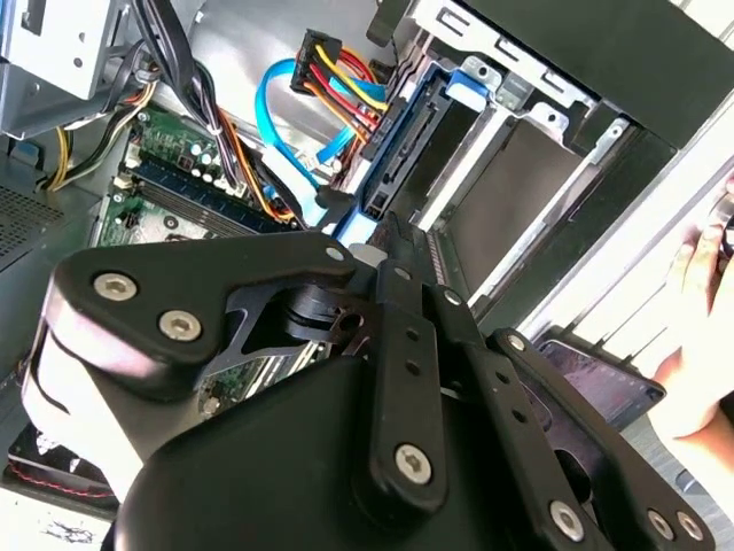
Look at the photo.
Which is more close to camera, the point at x=434, y=47 or the point at x=454, y=223?
the point at x=434, y=47
Kindly provide the distance between the point at x=632, y=84 and the point at x=670, y=434.
510 mm
is the point at x=107, y=307 closer than 42 mm to the camera
Return a boolean.
false
Of the point at x=632, y=84 and the point at x=384, y=181, which has the smaller depth?
the point at x=632, y=84
What distance is the point at x=670, y=434 from the camera at?
525 mm
